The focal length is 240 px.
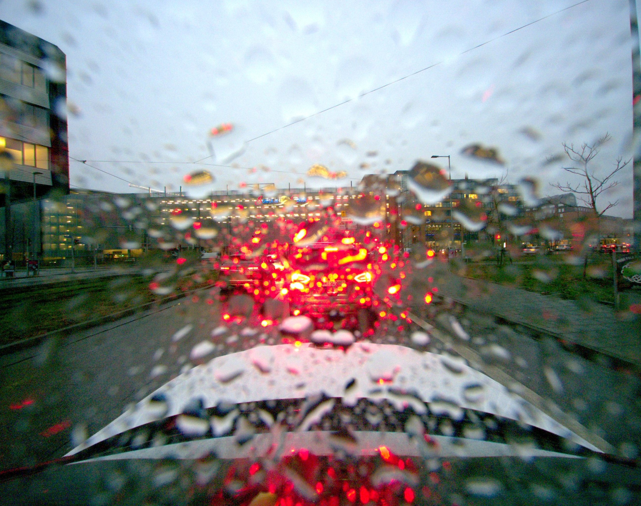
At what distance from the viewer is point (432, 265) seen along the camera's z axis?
1865 cm

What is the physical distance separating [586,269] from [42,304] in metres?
18.3

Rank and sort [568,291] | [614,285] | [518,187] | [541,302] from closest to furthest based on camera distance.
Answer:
1. [614,285]
2. [541,302]
3. [568,291]
4. [518,187]

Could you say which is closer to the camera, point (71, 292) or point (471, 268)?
point (71, 292)

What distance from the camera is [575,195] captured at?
8.47 meters

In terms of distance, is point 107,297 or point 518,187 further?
point 518,187

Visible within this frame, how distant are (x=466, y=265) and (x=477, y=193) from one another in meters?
4.90

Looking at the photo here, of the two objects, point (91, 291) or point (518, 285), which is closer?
point (518, 285)

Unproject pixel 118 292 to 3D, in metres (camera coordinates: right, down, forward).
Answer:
(-8.00, 1.56, 9.29)

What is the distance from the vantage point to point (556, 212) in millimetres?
31346

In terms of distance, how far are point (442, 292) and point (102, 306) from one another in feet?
34.0

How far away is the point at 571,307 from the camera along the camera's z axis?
5452mm

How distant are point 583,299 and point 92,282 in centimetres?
2232

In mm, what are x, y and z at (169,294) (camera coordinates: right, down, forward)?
(-5552, 1530, 8581)

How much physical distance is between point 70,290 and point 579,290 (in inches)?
754

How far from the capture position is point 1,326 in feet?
16.2

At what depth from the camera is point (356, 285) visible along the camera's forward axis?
4.88 m

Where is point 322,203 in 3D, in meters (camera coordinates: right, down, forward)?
(-0.27, -5.41, 27.10)

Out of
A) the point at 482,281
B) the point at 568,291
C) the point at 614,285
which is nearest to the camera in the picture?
the point at 614,285

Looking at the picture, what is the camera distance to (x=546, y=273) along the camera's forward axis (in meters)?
11.6

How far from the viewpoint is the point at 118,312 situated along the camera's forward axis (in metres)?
5.94

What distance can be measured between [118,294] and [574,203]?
56.5 feet

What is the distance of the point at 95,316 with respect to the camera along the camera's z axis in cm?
565
